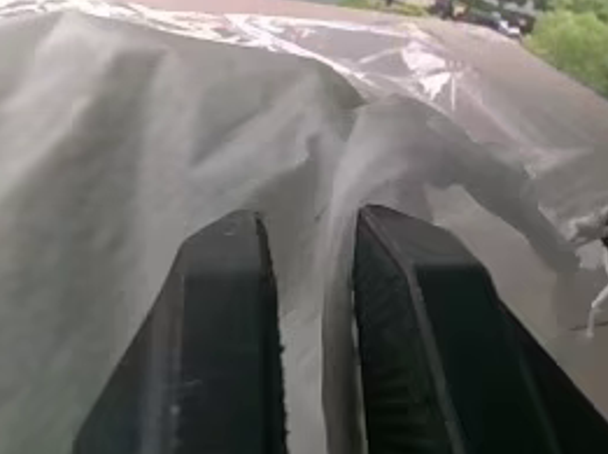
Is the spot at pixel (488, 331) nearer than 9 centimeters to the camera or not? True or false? True.
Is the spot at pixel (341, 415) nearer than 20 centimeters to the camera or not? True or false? True.
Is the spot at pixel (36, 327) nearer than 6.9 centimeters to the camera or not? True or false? False.
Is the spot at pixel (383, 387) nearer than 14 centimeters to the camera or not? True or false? True.
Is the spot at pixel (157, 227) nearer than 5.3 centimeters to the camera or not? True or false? False.
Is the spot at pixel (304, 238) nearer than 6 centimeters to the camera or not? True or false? False.
